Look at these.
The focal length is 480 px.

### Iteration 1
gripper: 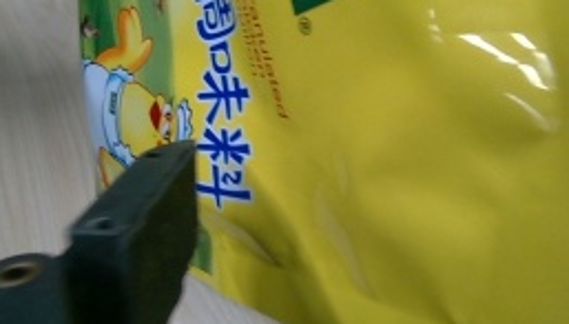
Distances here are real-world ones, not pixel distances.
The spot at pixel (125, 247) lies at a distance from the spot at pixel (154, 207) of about 0.010 m.
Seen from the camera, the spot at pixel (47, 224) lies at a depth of 0.235 m.
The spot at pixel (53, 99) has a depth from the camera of 0.300 m.

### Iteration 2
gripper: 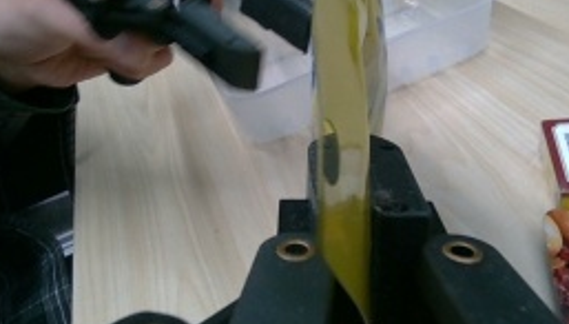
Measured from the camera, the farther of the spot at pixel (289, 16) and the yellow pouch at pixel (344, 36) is the spot at pixel (289, 16).
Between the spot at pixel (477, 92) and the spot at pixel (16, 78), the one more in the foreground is the spot at pixel (16, 78).
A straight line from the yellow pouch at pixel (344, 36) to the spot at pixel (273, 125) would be 0.295 m long.
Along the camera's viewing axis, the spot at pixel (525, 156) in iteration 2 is 0.293 m out.

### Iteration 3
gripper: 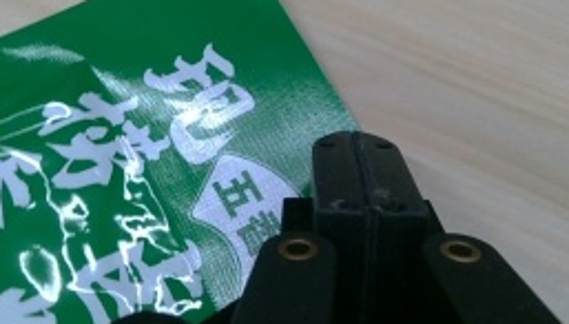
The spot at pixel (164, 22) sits 0.119 m from the camera.
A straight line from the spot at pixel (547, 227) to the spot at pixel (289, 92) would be 0.070 m long.
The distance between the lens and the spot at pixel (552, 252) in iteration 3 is 0.112 m.

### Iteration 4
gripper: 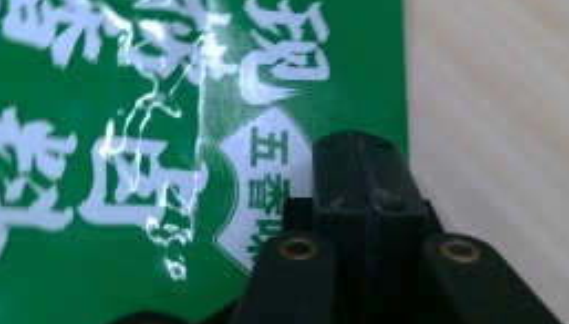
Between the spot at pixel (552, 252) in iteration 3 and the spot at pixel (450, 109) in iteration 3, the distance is 0.042 m.
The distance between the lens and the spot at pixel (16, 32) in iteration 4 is 0.119 m.
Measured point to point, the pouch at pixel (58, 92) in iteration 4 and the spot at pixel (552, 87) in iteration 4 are 0.129 m apart.
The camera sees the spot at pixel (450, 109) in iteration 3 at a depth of 0.126 m.
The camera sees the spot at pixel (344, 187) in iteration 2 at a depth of 0.074 m.
